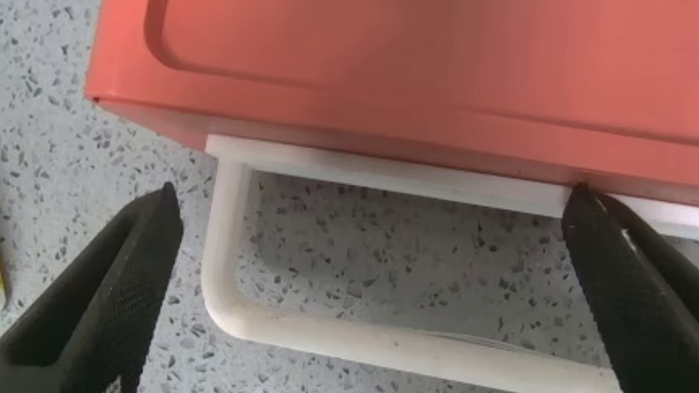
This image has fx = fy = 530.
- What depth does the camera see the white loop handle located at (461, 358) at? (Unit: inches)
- Approximately 5.5 in.
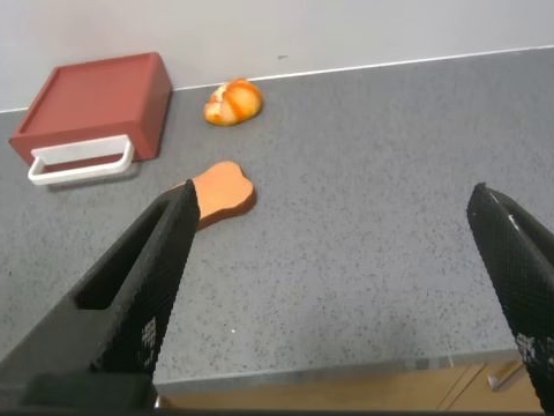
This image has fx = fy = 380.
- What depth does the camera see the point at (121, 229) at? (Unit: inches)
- Approximately 21.2 in.
